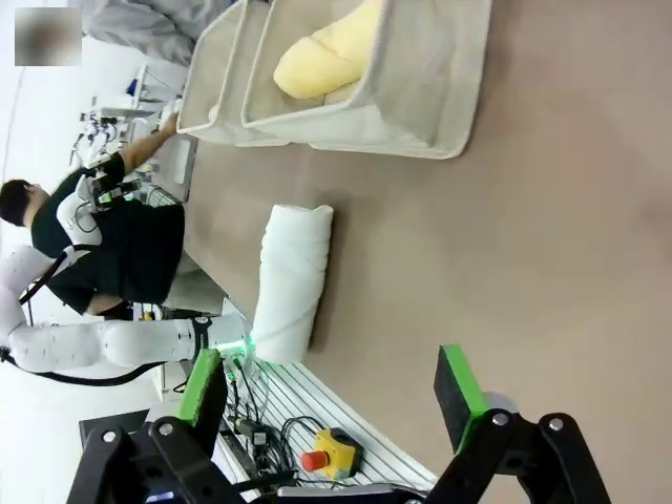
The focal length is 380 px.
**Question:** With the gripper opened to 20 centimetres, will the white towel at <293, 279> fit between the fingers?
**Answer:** yes

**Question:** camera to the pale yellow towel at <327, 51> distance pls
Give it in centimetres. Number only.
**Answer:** 40.4

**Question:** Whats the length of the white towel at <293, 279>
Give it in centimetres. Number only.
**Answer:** 20.5

